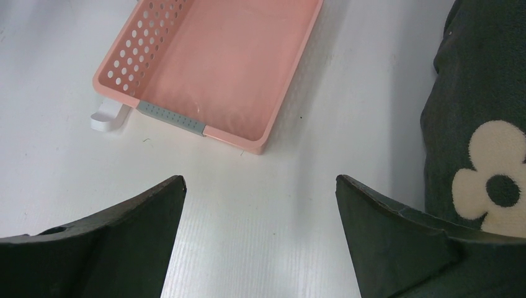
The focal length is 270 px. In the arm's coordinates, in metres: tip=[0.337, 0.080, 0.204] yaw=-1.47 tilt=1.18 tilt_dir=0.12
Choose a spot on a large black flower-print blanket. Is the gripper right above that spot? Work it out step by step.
Large black flower-print blanket: pixel (484, 124)
Where the gripper would land: (265, 207)
Error right in the picture ≈ 0.170 m
Error up in the picture ≈ 0.050 m
Picture right, in the arm's axes = (cos(yaw), sin(yaw)) = (cos(-1.47), sin(-1.47)) = (0.101, -0.995)
Picture up, in the arm's axes = (-sin(yaw), cos(yaw)) = (0.995, 0.101)
Move = error right * picture right + error up * picture up = 0.170 * (0.101, -0.995) + 0.050 * (0.995, 0.101) = (0.067, -0.164) m
Target = tip + move = (0.337, 0.080) + (0.067, -0.164) = (0.404, -0.084) m
Distance to move = sqrt(0.067^2 + (-0.164)^2) = 0.177 m
Lined up (within 0.02 m)? 0.177 >= 0.02, so no
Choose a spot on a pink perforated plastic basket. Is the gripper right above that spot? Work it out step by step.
Pink perforated plastic basket: pixel (218, 69)
Where the gripper would land: (265, 207)
Error right in the picture ≈ -0.068 m
Error up in the picture ≈ 0.195 m
Picture right, in the arm's axes = (cos(yaw), sin(yaw)) = (cos(-1.47), sin(-1.47)) = (0.101, -0.995)
Picture up, in the arm's axes = (-sin(yaw), cos(yaw)) = (0.995, 0.101)
Move = error right * picture right + error up * picture up = -0.068 * (0.101, -0.995) + 0.195 * (0.995, 0.101) = (0.187, 0.087) m
Target = tip + move = (0.337, 0.080) + (0.187, 0.087) = (0.524, 0.167) m
Distance to move = sqrt(0.187^2 + 0.087^2) = 0.206 m
Lined up (within 0.02 m)? 0.206 >= 0.02, so no
